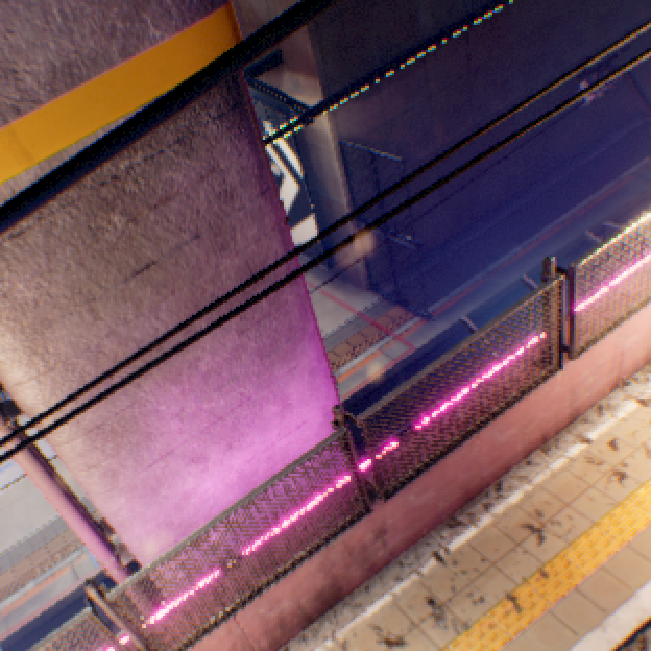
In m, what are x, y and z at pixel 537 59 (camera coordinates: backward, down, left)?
(-21.70, -7.52, -5.96)

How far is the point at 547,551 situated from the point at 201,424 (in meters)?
3.74

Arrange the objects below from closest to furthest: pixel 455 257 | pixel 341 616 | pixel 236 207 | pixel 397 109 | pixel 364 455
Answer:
pixel 236 207, pixel 341 616, pixel 364 455, pixel 397 109, pixel 455 257

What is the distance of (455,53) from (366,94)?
120 inches

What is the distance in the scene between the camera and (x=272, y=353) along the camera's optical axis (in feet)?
23.2

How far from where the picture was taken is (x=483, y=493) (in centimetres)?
745

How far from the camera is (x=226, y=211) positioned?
6093 millimetres

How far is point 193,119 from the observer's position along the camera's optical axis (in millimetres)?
5592

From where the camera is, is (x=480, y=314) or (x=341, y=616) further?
(x=480, y=314)

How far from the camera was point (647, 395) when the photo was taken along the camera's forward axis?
26.6 feet

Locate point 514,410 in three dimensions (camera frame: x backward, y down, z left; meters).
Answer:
(-7.13, 0.92, -1.91)

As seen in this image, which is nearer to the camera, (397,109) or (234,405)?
(234,405)

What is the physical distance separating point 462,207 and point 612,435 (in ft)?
50.3

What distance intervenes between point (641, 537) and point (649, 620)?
0.83 metres

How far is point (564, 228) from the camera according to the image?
21497 mm

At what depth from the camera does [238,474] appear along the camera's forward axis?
294 inches

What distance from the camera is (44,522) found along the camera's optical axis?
655 inches

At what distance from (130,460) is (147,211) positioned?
98.2 inches

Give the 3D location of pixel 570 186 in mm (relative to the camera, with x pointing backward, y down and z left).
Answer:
(-23147, -4162, -7562)

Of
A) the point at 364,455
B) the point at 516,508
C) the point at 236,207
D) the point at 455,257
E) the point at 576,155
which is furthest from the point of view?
the point at 576,155

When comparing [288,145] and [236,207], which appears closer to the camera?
[236,207]

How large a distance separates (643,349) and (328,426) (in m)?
3.70

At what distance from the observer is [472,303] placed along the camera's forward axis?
19.8 meters
